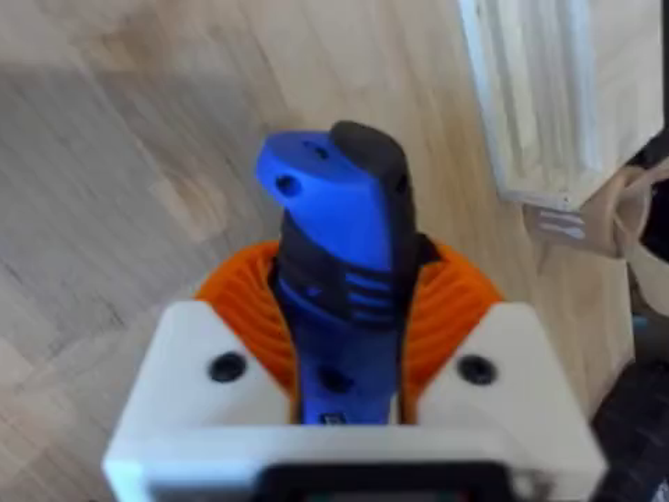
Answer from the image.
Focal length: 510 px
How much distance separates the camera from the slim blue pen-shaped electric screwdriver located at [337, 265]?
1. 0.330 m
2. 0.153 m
2. 0.153 m
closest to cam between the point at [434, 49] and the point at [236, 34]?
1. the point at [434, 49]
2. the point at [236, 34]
2. the point at [236, 34]
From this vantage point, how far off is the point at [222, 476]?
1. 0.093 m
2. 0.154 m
1. 0.093 m
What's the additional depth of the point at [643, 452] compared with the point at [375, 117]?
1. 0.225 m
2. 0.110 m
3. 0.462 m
1. 0.225 m
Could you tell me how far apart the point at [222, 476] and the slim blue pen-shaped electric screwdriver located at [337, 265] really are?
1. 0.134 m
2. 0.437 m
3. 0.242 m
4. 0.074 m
4. 0.074 m
